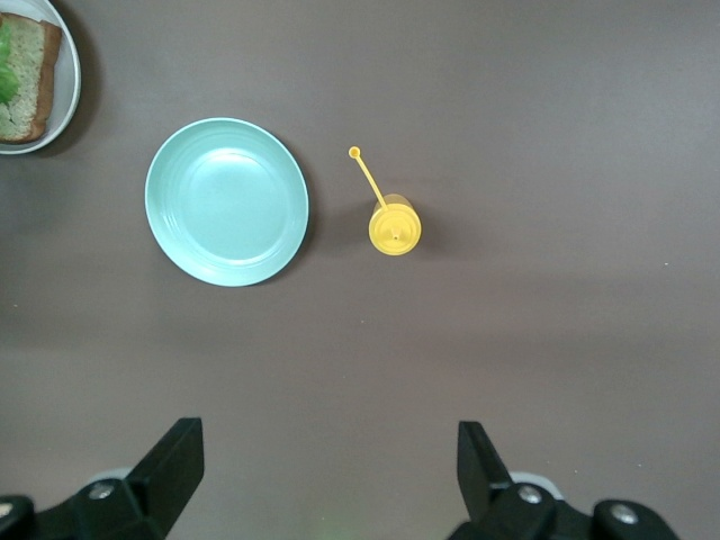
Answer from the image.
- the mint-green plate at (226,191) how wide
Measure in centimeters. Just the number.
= 19.7
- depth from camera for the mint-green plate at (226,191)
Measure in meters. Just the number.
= 0.534
